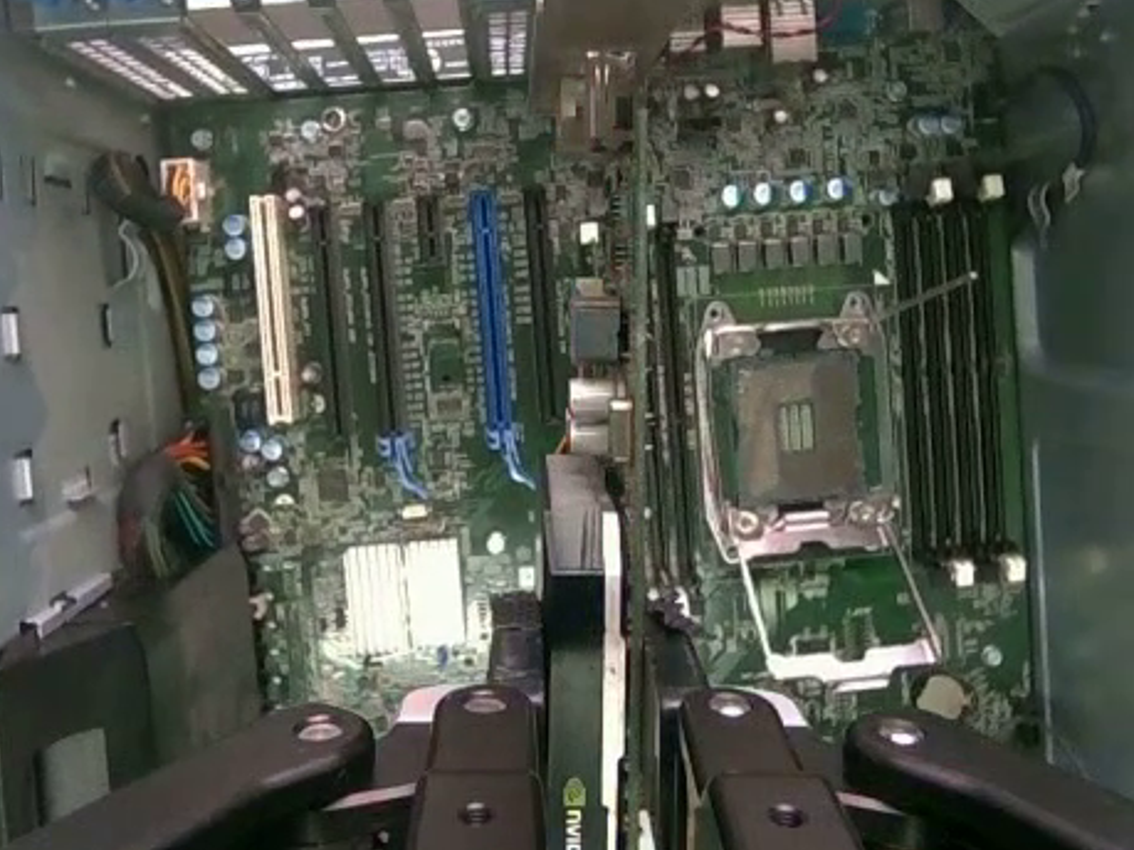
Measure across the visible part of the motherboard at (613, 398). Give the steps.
Actual size ≈ 30.8 cm
Edge pixels: (233, 431), (1013, 364)
Apparent size = √((1013 - 233)² + (431 - 364)²) = 783 px
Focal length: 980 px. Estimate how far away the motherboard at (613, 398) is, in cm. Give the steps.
Depth = focal length × actual size / apparent size = 980 × 30.8 / 783 = 38.5 cm
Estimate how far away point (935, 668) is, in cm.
38.9
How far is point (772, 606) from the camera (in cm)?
38.5
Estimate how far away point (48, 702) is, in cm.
24.2
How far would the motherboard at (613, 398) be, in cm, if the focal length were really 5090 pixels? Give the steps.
Depth = focal length × actual size / apparent size = 5090 × 30.8 / 783 = 200.2 cm
